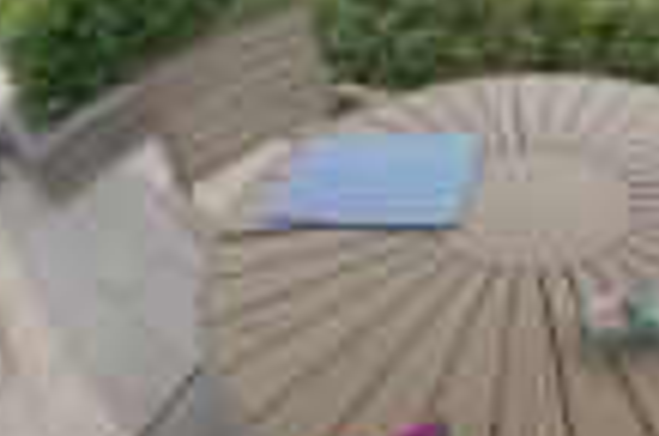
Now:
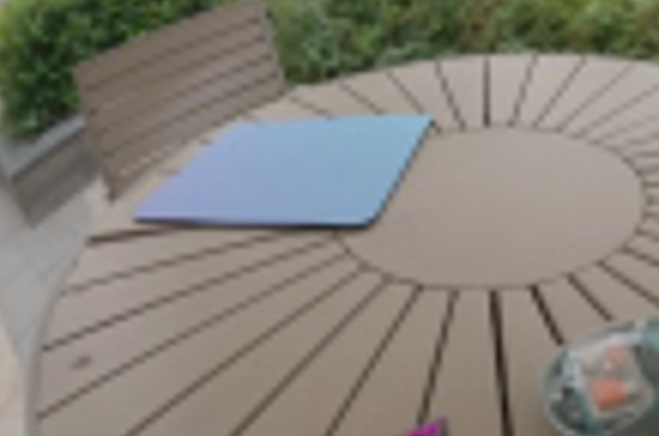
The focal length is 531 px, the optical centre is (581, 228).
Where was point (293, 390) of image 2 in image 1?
[425, 333]
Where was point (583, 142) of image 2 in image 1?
[594, 160]
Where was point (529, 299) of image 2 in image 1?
[561, 276]
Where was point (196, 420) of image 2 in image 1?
[361, 356]
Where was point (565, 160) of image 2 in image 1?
[581, 177]
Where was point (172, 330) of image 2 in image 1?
[325, 301]
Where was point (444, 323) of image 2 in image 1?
[512, 291]
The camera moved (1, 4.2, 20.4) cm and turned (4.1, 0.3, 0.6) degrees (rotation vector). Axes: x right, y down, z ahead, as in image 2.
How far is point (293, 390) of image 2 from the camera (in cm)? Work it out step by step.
Same point in image 1: (425, 333)
Lens distortion: too large to triangulate
Depth by eye ~ 23.4 cm
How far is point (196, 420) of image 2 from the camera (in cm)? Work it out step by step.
Same point in image 1: (361, 356)
Lens distortion: too large to triangulate
Depth by eye ~ 20.5 cm
